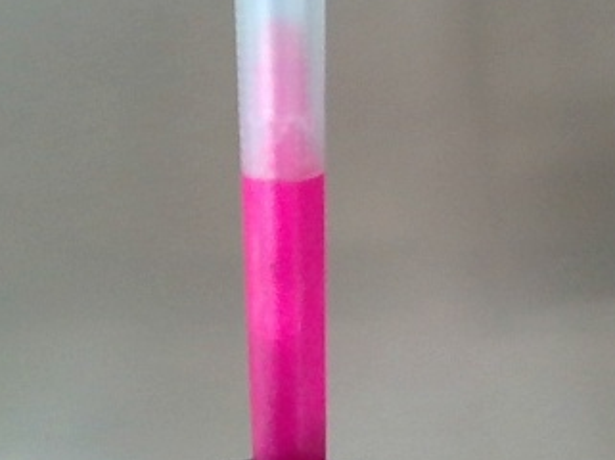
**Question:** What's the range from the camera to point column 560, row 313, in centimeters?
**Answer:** 24.4 cm

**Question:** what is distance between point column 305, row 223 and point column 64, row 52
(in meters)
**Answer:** 0.143 m

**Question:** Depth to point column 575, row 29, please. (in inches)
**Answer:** 7.6 in

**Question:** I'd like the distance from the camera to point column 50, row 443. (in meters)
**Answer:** 0.377 m

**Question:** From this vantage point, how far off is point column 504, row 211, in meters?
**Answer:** 0.230 m

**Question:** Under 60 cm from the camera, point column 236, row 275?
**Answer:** yep

